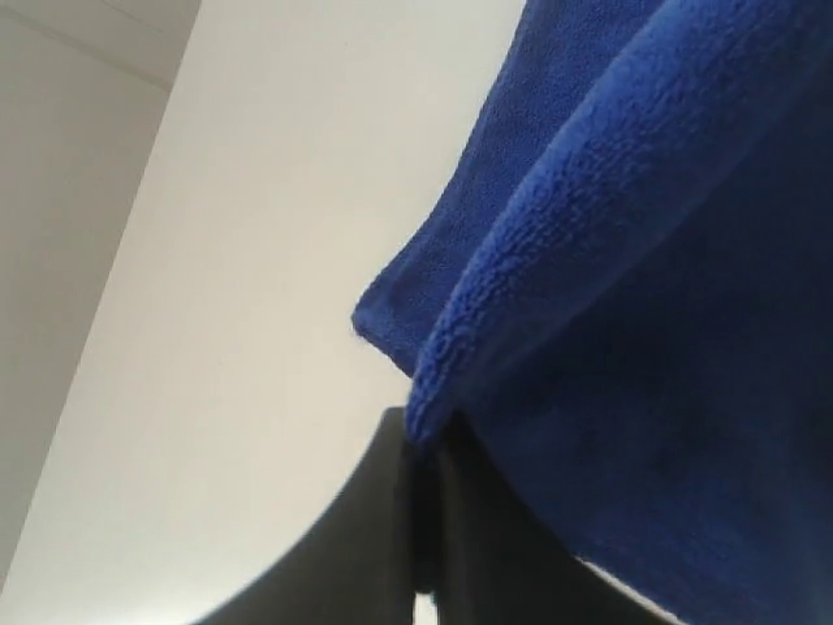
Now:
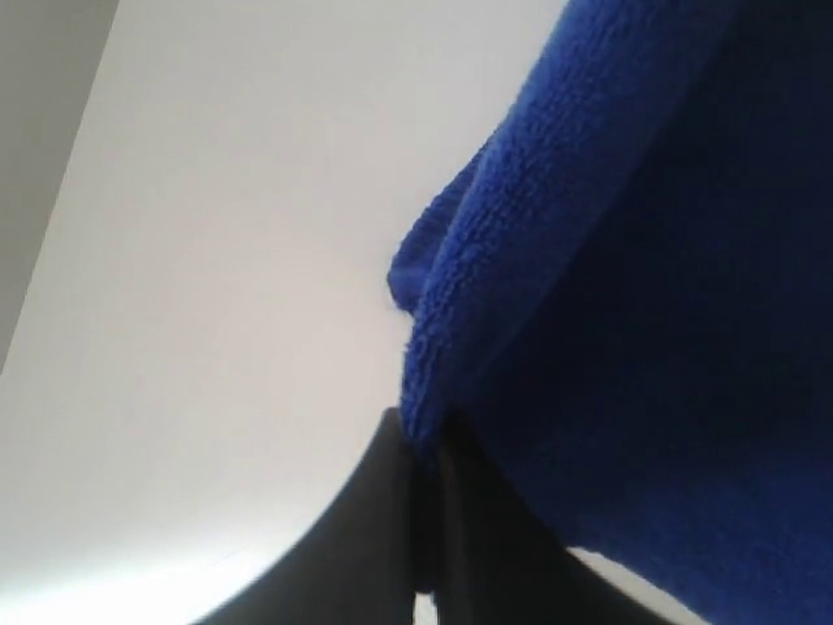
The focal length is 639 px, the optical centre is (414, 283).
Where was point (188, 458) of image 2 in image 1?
[210, 469]
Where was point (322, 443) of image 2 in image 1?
[313, 443]
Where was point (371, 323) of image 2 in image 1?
[346, 353]
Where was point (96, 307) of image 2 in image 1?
[131, 359]
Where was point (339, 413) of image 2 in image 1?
[325, 419]
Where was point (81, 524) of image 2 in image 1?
[120, 535]
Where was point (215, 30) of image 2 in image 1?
[227, 142]
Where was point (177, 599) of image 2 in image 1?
[204, 579]
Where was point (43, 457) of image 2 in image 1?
[85, 486]
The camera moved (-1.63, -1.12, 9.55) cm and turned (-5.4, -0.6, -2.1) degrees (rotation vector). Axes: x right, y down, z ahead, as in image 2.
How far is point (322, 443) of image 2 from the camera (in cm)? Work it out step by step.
Same point in image 1: (313, 443)
Lens distortion: small
With the camera's turn undone = (313, 443) rotated by (5.4, 0.6, 2.1) degrees = (317, 377)
Disparity in y = 377 - 443 = -66 px
Pixels from centre = 377 - 283 = 94 px
Depth = (focal length * move down - pixels from centre * move ahead) / disparity = (639 * (-1.12) - 94 * 9.55) / (-66) = (-715.68 - 897.7) / (-66) = -1613.38 / (-66) = 24.4 cm
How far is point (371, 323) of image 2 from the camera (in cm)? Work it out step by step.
Same point in image 1: (346, 353)
Lens distortion: small
With the camera's turn undone = (346, 353) rotated by (5.4, 0.6, 2.1) degrees = (352, 290)
Disparity in y = 290 - 323 = -33 px
Pixels from centre = 290 - 283 = 7 px
Depth = (focal length * move down - pixels from centre * move ahead) / disparity = (639 * (-1.12) - 7 * 9.55) / (-33) = (-715.68 - 66.85) / (-33) = -782.53 / (-33) = 23.7 cm
